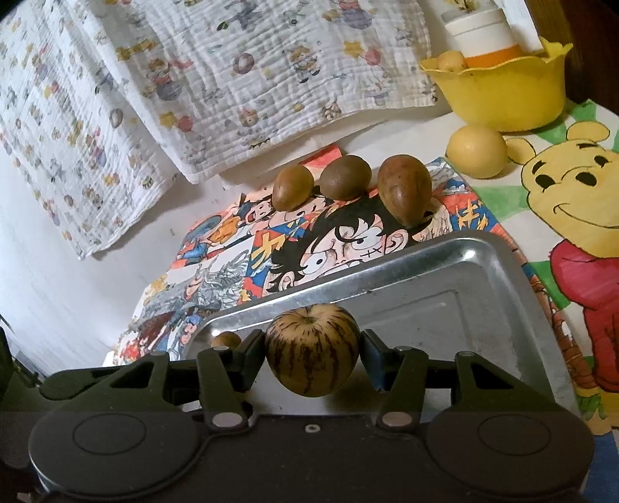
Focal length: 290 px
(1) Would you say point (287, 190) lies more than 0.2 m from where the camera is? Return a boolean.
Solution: True
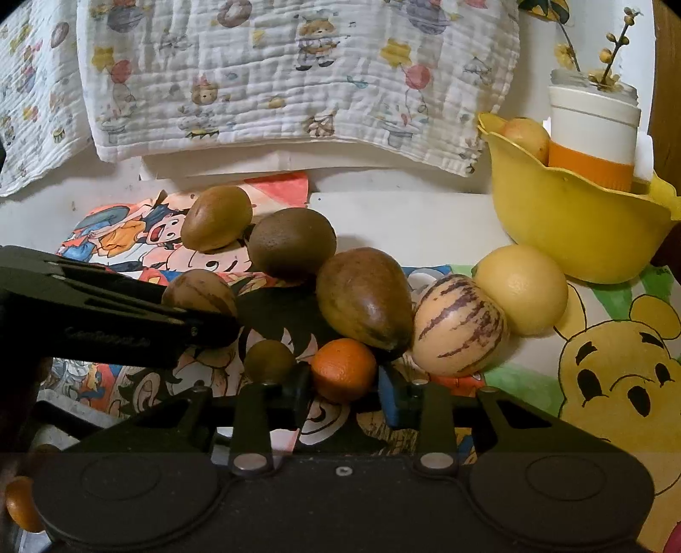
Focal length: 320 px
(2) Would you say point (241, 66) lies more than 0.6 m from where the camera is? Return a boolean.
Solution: False
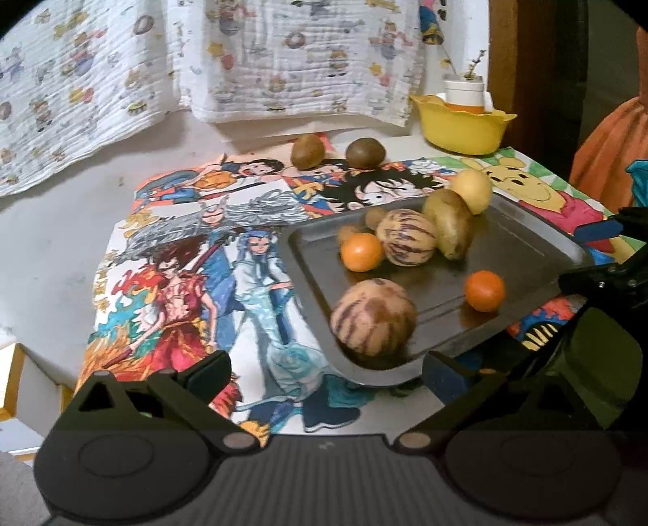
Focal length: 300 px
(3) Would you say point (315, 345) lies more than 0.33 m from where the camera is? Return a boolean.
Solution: False
